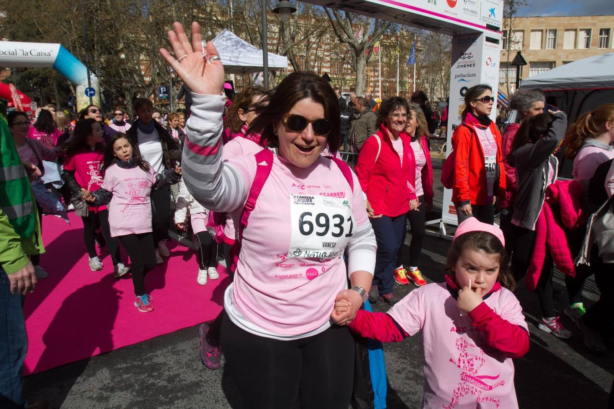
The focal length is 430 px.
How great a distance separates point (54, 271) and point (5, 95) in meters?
2.29

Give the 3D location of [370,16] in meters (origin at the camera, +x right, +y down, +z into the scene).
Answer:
(0.81, -2.40, 5.41)

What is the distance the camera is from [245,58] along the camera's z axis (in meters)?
11.7

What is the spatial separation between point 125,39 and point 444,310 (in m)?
32.2

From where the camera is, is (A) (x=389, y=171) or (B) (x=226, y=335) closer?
(B) (x=226, y=335)

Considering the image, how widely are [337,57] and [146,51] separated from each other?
21434 millimetres

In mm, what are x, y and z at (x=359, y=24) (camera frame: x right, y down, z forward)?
(3121, -10621, 25094)

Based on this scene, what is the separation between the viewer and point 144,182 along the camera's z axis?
14.8 ft

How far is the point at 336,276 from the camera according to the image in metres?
1.83

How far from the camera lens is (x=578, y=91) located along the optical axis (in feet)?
41.3

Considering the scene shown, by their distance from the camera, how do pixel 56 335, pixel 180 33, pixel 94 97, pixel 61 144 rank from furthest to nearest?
pixel 94 97 > pixel 61 144 > pixel 56 335 > pixel 180 33

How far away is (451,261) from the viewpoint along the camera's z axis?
2094 millimetres

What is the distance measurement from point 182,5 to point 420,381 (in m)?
24.0

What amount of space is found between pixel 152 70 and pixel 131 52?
6.99ft

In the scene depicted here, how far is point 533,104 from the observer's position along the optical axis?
416 centimetres

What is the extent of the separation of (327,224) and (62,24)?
32.8m

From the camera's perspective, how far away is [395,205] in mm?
4359

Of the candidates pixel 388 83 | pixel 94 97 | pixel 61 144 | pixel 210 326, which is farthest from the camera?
pixel 388 83

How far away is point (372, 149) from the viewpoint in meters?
4.27

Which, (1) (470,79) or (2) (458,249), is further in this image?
(1) (470,79)

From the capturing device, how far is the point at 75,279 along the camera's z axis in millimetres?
5344

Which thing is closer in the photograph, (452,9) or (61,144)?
(452,9)

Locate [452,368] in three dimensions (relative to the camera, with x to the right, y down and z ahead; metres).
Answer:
(0.65, 0.73, 1.90)
